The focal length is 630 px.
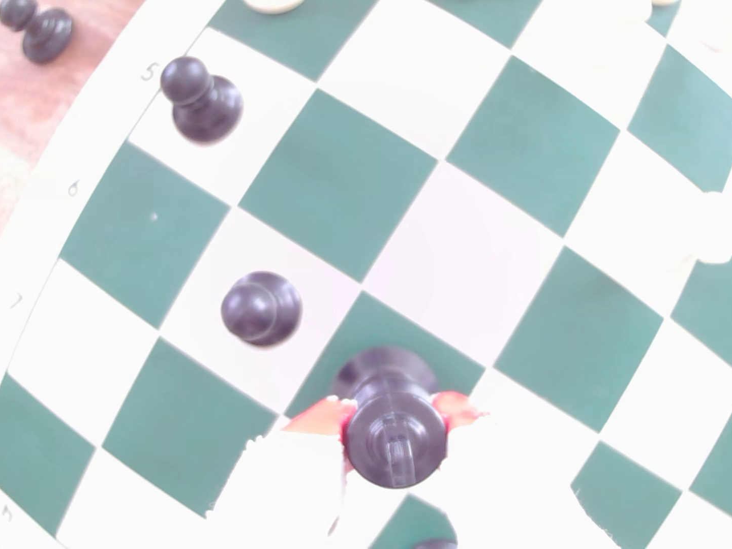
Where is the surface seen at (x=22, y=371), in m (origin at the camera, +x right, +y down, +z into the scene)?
(-0.097, 0.027, 0.149)

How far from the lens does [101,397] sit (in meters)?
0.149

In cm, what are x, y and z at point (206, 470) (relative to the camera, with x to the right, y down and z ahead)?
(-4.1, 5.0, 14.9)

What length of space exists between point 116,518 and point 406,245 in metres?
0.108

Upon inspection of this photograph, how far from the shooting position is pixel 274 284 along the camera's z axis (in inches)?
5.58

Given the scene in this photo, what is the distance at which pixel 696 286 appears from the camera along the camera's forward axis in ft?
0.499

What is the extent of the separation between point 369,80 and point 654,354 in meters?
0.104

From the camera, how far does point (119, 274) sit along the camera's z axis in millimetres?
151

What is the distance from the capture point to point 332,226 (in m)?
0.152

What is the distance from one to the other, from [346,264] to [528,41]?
0.078 meters

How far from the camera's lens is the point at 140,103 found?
152 millimetres

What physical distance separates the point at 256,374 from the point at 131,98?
8.1cm

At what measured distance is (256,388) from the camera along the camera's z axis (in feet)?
0.492

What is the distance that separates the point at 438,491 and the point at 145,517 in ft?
0.259

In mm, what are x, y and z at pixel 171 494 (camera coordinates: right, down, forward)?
(-51, 58, 149)

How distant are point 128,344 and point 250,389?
3.4 cm

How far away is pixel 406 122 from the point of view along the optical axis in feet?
0.501

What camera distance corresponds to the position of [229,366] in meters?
0.150
